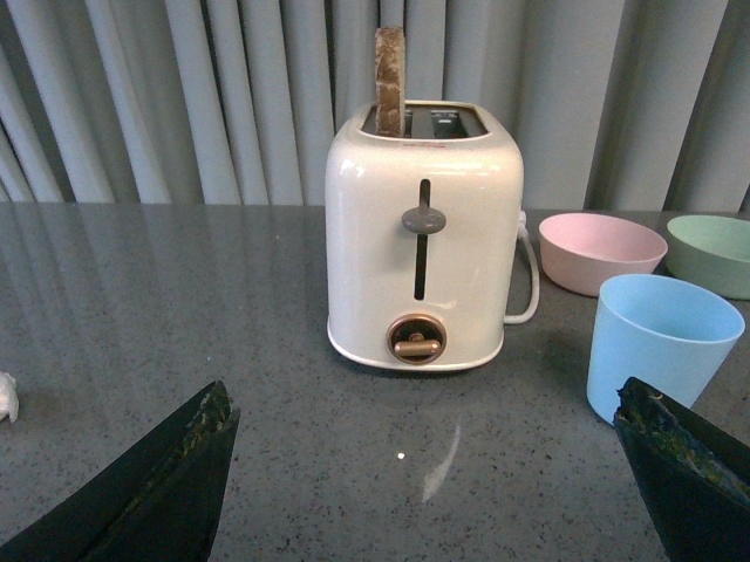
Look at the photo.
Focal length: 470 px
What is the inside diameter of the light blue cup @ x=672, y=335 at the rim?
Around 2.9 in.
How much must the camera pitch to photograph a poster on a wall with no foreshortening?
Around 28 degrees.
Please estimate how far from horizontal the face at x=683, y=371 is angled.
Around 85 degrees.
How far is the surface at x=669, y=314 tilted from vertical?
Around 11 degrees.
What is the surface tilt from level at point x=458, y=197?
Around 83 degrees.
